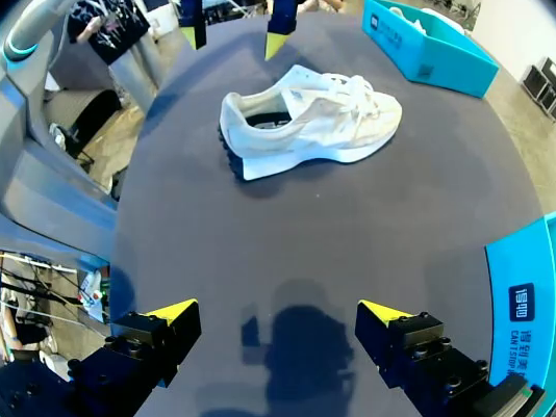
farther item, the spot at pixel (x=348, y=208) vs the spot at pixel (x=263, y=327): The spot at pixel (x=348, y=208)
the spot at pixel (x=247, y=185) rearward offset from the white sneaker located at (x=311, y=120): 7.4 cm
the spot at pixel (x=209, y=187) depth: 32.9 cm
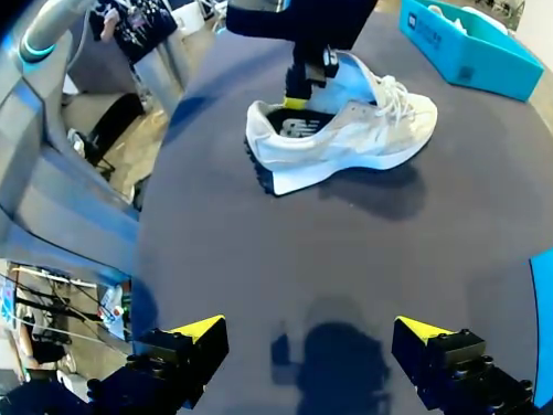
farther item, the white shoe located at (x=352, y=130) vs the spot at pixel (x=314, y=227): The spot at pixel (x=314, y=227)
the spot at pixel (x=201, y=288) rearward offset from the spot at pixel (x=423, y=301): 7.6 cm
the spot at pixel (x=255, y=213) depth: 32.2 cm
